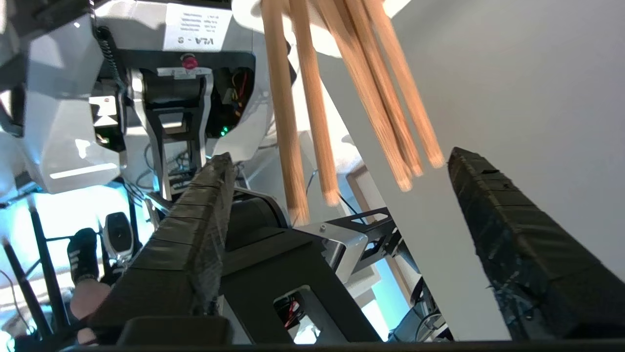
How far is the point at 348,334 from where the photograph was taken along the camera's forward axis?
0.398 m

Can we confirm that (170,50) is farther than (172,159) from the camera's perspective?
No

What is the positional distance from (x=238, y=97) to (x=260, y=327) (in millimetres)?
559

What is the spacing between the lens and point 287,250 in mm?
476

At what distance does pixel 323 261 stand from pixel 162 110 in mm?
489

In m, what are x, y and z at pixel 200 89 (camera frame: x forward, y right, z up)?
(0.698, -0.245, 0.198)

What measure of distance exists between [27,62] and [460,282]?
629 millimetres

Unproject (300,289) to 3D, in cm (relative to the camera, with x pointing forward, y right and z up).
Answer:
(44.7, -1.6, -15.5)

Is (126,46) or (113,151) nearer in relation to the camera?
(126,46)

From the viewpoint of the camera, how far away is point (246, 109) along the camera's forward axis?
77.8 centimetres

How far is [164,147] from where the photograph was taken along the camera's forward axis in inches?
29.88

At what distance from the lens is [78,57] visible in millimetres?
473

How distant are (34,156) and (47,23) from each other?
0.324 meters

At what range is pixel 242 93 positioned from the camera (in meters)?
0.757

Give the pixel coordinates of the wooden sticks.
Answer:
(313, 98)

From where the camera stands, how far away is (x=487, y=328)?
0.530 ft

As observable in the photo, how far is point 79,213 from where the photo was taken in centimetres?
130.3

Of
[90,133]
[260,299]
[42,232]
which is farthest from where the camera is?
[42,232]
